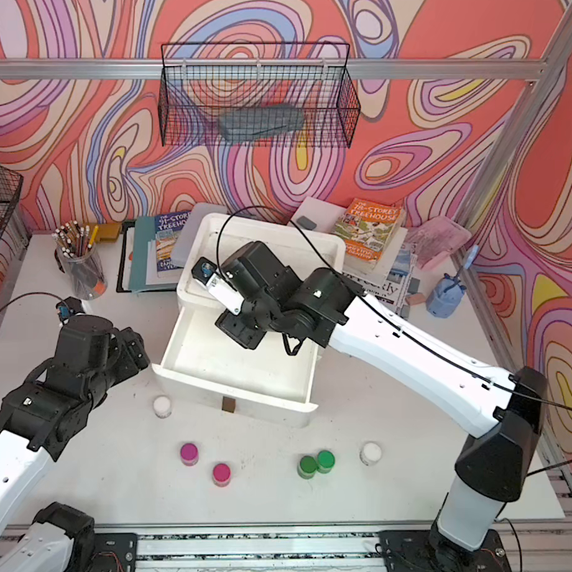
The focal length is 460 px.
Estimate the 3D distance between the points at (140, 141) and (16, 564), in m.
0.830
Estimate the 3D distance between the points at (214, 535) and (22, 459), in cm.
44.7
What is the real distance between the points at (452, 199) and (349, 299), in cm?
85.8
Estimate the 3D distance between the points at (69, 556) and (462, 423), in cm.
54.5
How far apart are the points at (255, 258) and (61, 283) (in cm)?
70.4
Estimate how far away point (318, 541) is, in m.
0.779
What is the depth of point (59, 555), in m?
0.613
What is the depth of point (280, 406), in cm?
69.2
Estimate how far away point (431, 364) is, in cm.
47.3
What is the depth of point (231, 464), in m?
0.847
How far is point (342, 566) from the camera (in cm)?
74.7
